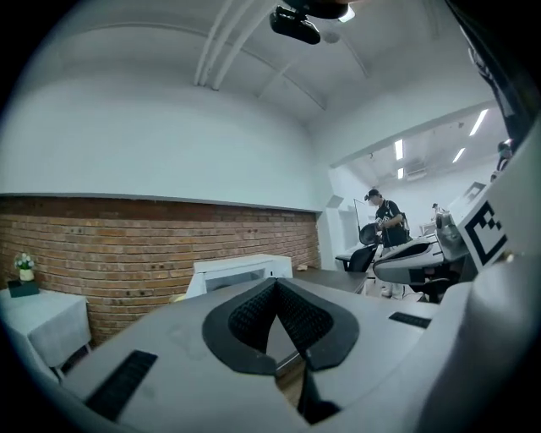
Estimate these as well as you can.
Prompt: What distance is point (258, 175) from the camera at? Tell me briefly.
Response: The distance between the lens and point (258, 175) is 115 centimetres.

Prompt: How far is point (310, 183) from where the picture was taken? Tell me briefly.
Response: The estimated depth of point (310, 183) from the camera is 169 centimetres.

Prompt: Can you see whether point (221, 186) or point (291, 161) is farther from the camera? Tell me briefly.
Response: Comparing point (291, 161) and point (221, 186), the more distant object is point (291, 161).

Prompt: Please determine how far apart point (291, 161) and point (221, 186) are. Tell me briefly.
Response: The real-world distance between point (291, 161) and point (221, 186) is approximately 97 centimetres.

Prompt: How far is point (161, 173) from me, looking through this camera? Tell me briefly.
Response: The range from the camera to point (161, 173) is 66 centimetres.

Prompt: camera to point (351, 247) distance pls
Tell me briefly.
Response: The estimated depth of point (351, 247) from the camera is 219 centimetres.

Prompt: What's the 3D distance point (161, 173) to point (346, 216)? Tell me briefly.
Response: The real-world distance between point (161, 173) and point (346, 216) is approximately 271 centimetres.

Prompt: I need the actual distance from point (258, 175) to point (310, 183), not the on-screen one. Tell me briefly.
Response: A string stretched from point (258, 175) to point (310, 183) would measure 85 centimetres.

